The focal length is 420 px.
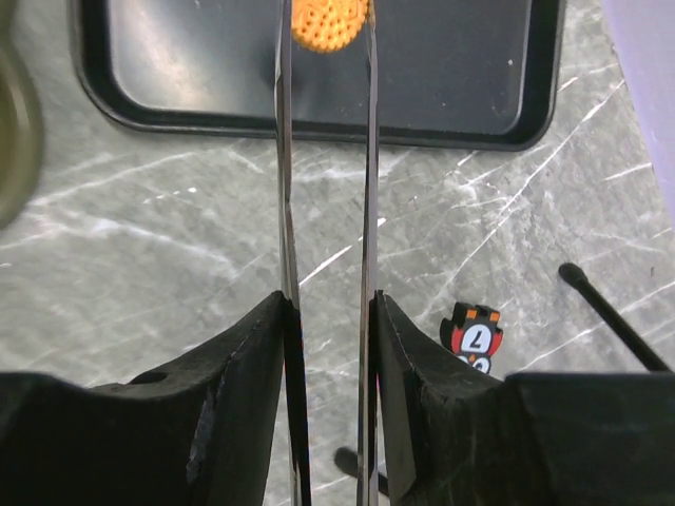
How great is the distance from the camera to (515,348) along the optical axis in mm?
402

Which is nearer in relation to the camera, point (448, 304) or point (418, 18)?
point (418, 18)

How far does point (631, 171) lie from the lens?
1.352 feet

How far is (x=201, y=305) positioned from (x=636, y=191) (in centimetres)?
43.0

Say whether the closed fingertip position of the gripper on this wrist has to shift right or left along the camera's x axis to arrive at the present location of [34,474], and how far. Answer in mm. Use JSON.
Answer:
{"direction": "left", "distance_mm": 22}

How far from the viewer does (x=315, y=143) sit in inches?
11.97

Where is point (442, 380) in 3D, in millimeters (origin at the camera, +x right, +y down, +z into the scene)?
(17, 23, 74)

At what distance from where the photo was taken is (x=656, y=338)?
0.471 m

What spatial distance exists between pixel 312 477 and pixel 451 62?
361 millimetres

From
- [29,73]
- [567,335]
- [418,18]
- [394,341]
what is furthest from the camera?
[567,335]

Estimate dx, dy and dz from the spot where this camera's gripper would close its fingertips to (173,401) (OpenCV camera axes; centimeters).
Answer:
(-1.7, 0.1, -9.5)

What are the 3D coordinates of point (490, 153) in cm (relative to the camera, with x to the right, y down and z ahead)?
(12.4, -8.4, 35.5)

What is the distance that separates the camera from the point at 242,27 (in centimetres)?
27.2

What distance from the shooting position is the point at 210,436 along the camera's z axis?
0.221 feet

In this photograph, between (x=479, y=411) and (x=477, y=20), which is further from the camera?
(x=477, y=20)

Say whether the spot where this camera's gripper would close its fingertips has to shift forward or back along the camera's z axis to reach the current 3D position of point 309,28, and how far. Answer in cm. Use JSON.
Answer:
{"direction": "forward", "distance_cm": 5.4}

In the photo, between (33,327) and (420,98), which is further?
(420,98)

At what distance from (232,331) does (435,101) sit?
0.915 feet

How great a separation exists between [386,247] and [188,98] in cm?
18.0

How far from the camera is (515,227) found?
1.234 feet

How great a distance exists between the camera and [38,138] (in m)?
0.241

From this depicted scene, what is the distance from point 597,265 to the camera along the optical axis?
41.9 cm

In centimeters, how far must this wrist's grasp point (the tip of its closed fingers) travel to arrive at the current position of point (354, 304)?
18.9

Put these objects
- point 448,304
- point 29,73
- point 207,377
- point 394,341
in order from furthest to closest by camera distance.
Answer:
1. point 448,304
2. point 29,73
3. point 394,341
4. point 207,377

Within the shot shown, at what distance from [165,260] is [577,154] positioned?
0.369 meters

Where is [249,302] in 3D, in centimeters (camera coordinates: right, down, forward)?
(-7.1, 3.8, 30.7)

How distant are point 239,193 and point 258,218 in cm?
2.2
